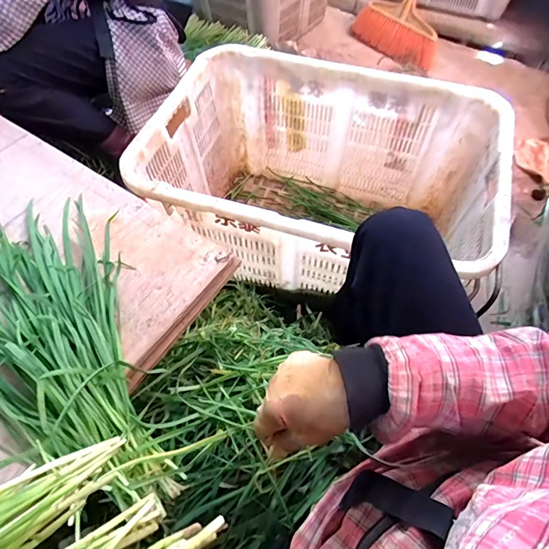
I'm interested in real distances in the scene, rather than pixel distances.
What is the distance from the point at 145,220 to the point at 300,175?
0.617 metres

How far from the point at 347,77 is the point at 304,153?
240mm

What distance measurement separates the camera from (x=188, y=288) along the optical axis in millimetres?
525

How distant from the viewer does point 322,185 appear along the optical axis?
1107 millimetres

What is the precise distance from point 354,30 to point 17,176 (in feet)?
4.370

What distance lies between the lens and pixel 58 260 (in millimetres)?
546

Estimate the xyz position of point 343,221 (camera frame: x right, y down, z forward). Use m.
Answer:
(0.180, -0.139, 1.022)

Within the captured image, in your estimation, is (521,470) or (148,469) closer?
(521,470)

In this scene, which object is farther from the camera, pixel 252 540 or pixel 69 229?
pixel 69 229

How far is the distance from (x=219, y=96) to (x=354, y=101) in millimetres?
324

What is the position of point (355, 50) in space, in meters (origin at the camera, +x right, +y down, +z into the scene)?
(0.296, -0.814, 1.421)

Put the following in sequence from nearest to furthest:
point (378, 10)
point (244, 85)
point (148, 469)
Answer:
point (148, 469)
point (244, 85)
point (378, 10)

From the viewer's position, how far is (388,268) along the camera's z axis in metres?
0.514

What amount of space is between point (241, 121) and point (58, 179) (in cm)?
53.1

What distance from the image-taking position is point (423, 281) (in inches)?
19.95

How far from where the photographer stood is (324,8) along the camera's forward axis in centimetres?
148.1

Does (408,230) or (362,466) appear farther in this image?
(408,230)

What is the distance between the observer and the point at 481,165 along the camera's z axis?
0.807 metres

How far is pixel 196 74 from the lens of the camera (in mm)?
833

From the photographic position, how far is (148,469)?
0.410m

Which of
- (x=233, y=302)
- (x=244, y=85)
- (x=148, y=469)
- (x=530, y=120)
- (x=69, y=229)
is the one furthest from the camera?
(x=530, y=120)

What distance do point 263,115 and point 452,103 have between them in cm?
44.1

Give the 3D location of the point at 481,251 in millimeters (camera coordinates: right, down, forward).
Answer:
(344, -38, 652)
